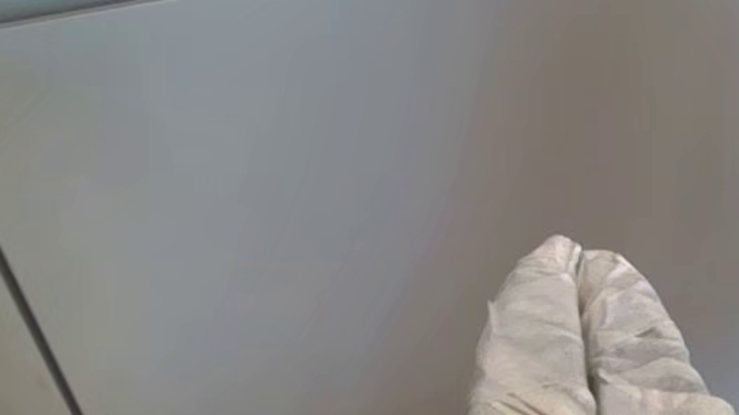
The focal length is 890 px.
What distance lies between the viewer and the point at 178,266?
1.286 ft

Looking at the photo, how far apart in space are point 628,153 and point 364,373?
7.04 inches

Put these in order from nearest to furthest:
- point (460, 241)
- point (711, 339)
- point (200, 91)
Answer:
point (200, 91)
point (460, 241)
point (711, 339)

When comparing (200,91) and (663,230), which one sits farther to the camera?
(663,230)

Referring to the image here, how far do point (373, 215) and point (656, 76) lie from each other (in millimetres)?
154

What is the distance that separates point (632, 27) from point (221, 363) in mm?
247

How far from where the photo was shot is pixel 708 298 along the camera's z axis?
1.790 ft

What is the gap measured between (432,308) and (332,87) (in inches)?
5.47

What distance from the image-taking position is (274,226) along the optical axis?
0.398 meters

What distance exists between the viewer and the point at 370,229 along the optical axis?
1.371ft

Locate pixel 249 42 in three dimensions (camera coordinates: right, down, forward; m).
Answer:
(-0.043, -0.060, 0.351)

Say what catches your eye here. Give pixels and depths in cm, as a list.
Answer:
- beige cabinet door (308, 304): 42.9 cm

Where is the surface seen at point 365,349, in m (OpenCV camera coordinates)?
(-0.002, 0.073, 0.458)

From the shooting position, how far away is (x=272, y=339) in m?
0.433

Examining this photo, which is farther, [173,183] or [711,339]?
[711,339]

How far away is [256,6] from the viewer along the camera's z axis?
1.132 feet

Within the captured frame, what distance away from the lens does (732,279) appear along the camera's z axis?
545mm

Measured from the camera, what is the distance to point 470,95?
1.305ft
